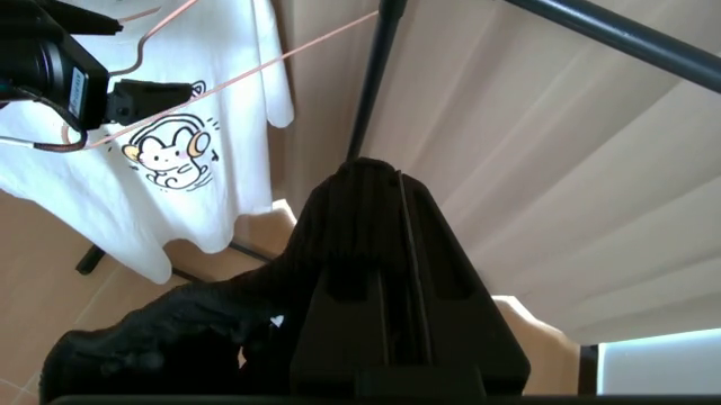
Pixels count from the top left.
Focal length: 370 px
more distant: point <683, 177> or point <624, 329>	point <624, 329>
depth excess of point <254, 209> over point <576, 149> (cm)	35.4
farther from viewpoint point <73, 324> vs point <36, 82>	point <73, 324>
camera-to-point <665, 316> distance (cm)	100.2
estimated 3D distance, point <665, 316> to point <576, 149> (cm)	72.4
distance point <683, 177> to point <624, 329> (cm)	77.3
distance point <254, 209> to point <36, 82> (cm)	74.4
